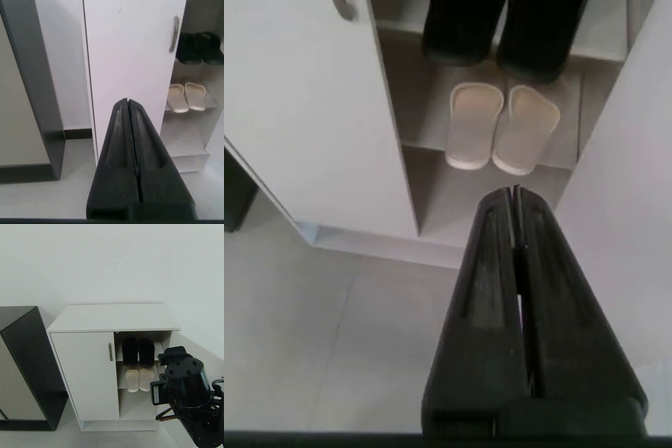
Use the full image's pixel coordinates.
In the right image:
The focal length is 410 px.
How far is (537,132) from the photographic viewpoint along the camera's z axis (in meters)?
0.677

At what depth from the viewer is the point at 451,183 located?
94.0 cm

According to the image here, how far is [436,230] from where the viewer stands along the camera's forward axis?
0.894 meters

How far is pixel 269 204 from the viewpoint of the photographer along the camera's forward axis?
3.450 ft

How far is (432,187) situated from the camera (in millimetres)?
940

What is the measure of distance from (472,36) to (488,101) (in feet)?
0.813

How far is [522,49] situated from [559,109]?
0.247 metres

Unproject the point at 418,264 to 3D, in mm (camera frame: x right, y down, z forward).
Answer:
(-68, 98, 995)

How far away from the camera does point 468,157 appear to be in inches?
26.62

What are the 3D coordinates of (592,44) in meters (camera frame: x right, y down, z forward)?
(0.168, -0.208, 0.455)

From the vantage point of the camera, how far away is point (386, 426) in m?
0.863

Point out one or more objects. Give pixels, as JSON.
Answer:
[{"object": "white slippers", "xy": [504, 124]}]

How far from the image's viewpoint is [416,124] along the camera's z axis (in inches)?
28.57
